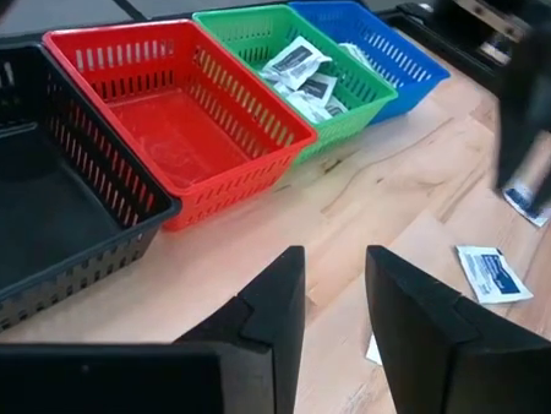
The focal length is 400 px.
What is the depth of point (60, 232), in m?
0.222
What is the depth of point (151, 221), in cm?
18.3
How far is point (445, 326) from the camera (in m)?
0.063
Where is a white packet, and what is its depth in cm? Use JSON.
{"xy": [496, 283], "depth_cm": 30.9}
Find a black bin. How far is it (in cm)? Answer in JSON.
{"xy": [38, 205], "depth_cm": 22.8}
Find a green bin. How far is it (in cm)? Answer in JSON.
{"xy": [254, 30], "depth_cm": 37.3}
